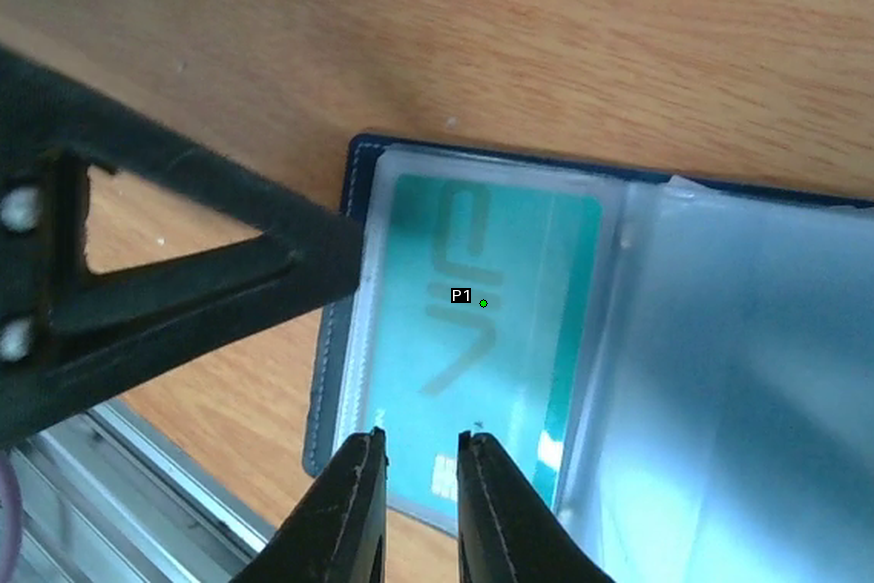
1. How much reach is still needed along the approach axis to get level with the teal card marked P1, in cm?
Around 5.7 centimeters.
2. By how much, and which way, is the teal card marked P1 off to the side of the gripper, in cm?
1.5 centimeters right.
